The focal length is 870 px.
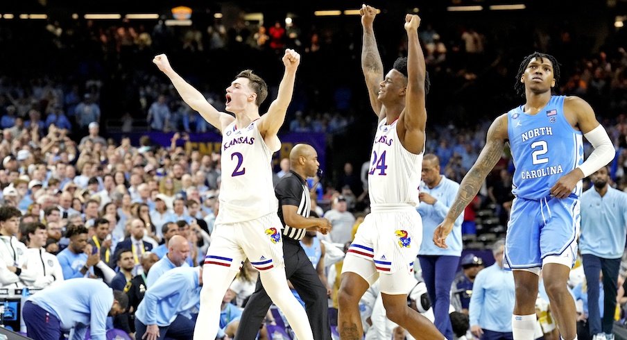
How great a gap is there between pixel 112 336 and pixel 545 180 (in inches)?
224

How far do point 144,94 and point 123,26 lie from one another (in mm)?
4690

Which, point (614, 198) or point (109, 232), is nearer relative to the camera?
point (614, 198)

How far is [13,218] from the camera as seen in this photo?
34.9 ft

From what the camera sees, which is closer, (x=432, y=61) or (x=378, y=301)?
(x=378, y=301)

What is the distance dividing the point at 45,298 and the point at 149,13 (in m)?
23.3

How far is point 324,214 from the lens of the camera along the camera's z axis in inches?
669

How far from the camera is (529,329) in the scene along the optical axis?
6.52 meters

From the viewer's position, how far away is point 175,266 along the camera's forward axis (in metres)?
10.5

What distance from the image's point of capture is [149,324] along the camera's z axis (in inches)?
388

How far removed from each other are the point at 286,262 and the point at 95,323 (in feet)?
8.81

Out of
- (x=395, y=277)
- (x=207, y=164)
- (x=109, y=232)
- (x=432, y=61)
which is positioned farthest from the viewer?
(x=432, y=61)

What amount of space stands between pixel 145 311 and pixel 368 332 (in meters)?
2.77

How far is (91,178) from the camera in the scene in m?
15.9

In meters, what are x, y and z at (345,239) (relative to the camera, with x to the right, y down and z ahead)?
(0.58, 1.27, 16.05)

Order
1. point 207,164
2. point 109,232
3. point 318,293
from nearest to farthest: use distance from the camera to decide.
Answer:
point 318,293 → point 109,232 → point 207,164

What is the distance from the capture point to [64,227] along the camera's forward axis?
529 inches

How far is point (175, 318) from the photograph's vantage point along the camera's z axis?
10227mm

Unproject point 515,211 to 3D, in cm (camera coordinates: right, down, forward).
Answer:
(156, 32, 676)

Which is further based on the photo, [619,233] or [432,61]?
[432,61]

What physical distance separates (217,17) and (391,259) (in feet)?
79.0

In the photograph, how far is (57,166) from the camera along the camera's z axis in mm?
16391

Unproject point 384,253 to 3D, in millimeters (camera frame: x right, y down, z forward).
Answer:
(537, 631, 6598)
